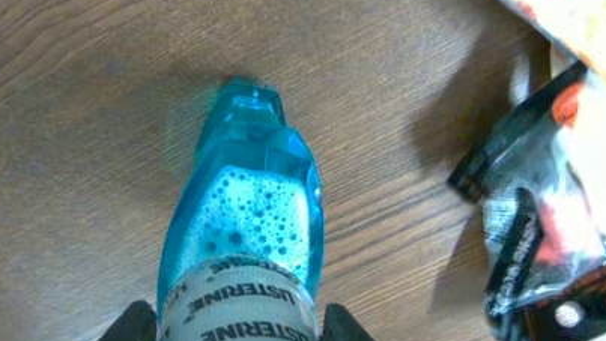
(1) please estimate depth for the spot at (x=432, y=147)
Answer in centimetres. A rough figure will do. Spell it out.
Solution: Twenty-five centimetres.
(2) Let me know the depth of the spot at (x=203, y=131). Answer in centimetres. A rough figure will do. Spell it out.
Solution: Twenty-two centimetres.
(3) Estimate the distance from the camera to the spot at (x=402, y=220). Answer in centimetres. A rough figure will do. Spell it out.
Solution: Twenty-six centimetres.
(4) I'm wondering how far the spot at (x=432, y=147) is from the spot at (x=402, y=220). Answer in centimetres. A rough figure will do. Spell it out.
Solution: Four centimetres.
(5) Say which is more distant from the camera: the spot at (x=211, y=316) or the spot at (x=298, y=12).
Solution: The spot at (x=298, y=12).
